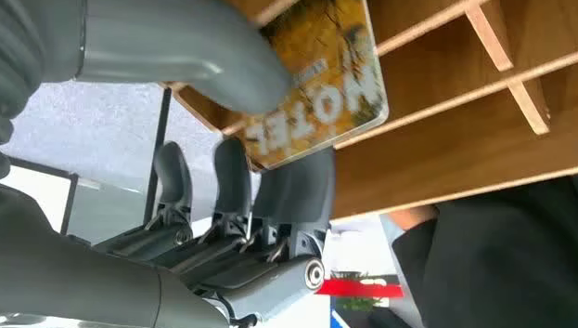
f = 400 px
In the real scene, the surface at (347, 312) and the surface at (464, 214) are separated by 44.4 cm, point to point.
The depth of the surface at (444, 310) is 64.3 cm.
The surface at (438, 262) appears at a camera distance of 67.7 cm.
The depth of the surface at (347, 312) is 97.2 cm.
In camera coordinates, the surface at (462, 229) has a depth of 65.4 cm.
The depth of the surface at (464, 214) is 66.5 cm.
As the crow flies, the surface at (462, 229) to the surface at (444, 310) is 13.6 cm.
